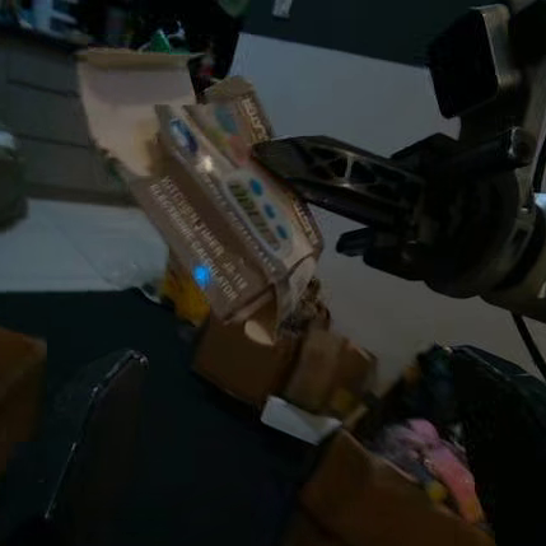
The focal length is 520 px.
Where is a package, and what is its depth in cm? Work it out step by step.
Location: (234, 228)
Endpoints: (130, 53), (298, 297)
Span in the image = sqrt((298 - 130)**2 + (297 - 53)**2) = 296 px
Actual span ~ 11.4 cm
Depth = focal length * actual span / span in the image = 520 * 11.4 / 296 = 20.0 cm
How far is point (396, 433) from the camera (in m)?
0.81
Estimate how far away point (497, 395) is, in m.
0.09
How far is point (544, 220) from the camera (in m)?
0.22
